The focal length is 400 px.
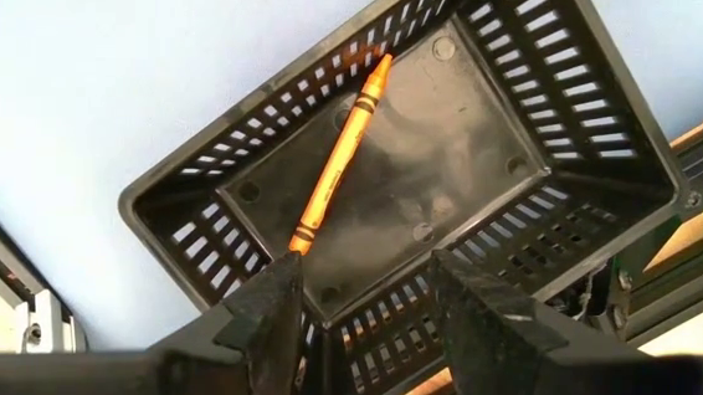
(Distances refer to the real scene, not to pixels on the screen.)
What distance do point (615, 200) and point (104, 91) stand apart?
20.7 centimetres

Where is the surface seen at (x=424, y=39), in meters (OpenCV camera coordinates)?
(0.030, -0.066, 0.170)

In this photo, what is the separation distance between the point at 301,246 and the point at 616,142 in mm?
127

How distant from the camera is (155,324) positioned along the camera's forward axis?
192 mm

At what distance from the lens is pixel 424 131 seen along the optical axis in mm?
179

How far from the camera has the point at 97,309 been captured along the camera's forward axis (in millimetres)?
187

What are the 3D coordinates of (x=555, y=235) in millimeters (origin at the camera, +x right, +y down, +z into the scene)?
(78, 15, 158)

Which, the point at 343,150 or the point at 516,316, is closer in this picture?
the point at 516,316

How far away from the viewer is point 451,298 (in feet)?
0.314

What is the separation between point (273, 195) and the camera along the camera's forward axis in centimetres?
17.8

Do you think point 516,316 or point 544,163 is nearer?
point 516,316

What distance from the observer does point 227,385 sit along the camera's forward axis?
0.159 feet

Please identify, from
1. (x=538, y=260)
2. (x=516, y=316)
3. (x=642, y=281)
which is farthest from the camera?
(x=642, y=281)

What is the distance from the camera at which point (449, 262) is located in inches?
4.06

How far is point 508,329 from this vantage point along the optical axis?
0.072 m

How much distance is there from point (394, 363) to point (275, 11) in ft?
0.480

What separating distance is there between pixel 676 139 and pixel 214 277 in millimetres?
219

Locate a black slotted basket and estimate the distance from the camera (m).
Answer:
(583, 91), 0.143 m
